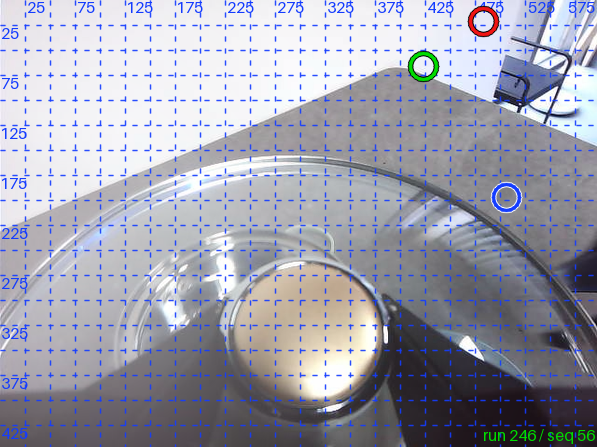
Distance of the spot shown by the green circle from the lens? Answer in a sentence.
The depth is 48.9 inches.
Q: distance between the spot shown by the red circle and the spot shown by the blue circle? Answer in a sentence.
They're about 34.5 inches apart.
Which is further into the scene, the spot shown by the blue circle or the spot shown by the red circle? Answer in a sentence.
The spot shown by the red circle is further away.
